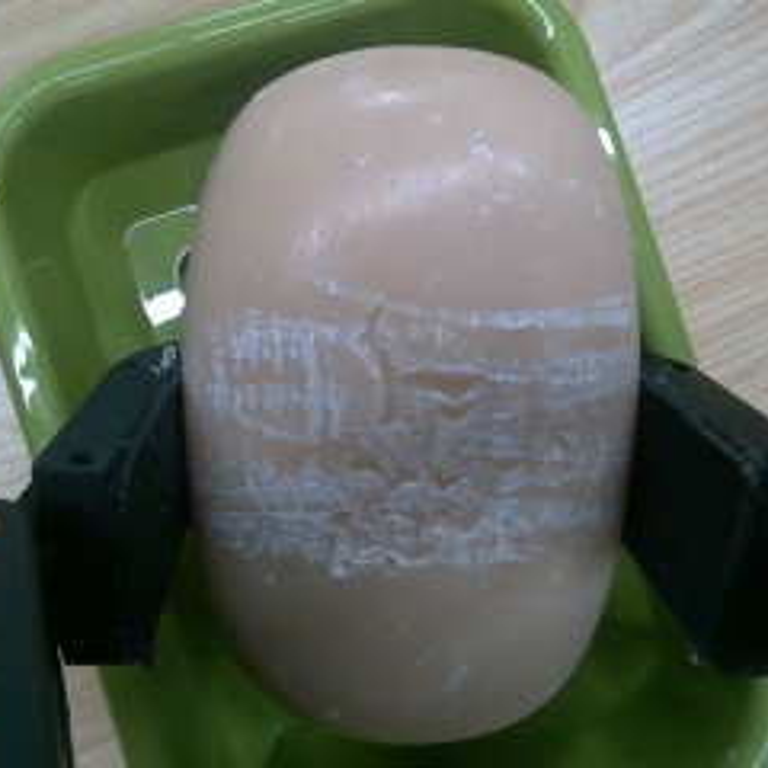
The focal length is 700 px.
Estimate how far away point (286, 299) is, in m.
0.068
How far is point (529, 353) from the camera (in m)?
0.068
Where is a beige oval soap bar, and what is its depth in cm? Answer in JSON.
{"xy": [414, 315], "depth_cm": 6.7}
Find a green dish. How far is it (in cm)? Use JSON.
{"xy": [94, 139], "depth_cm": 10.4}
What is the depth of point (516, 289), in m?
0.067
